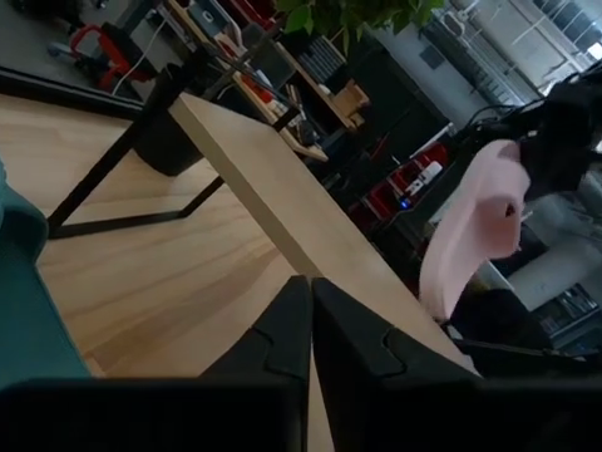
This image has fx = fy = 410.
[request] What's farther from the viewpoint: the spot at x=218, y=342 or the spot at x=463, y=40?
[reply] the spot at x=463, y=40
[request] Let me know the depth of the spot at x=158, y=234. Answer in m. No need to be exact.
[reply] 0.4 m
[request] When you look at this picture and think about how far things are from the camera, which would you say is nearer, the spot at x=117, y=29 or the spot at x=281, y=206?
[reply] the spot at x=281, y=206
[request] So how far is the spot at x=281, y=206 from the spot at x=158, y=234 in m? No need to be exact.
[reply] 0.2 m
